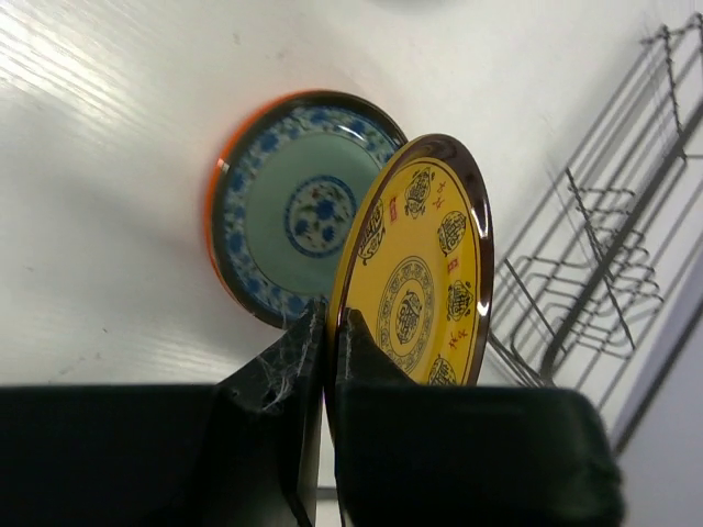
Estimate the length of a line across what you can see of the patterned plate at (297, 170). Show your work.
Physical size ~ 13.6 cm
Opposite edges: (237, 299), (341, 93)
Size in the image = sqrt((341 - 237)**2 + (299 - 93)**2) = 231 px
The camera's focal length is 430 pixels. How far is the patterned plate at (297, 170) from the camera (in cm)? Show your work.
Distance = focal length * physical size / size in the image = 430 * 13.6 / 231 = 25.3 cm
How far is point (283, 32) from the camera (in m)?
0.241
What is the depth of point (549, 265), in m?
0.466
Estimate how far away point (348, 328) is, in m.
0.118
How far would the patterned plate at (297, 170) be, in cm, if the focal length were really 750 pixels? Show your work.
Distance = focal length * physical size / size in the image = 750 * 13.6 / 231 = 44.2 cm
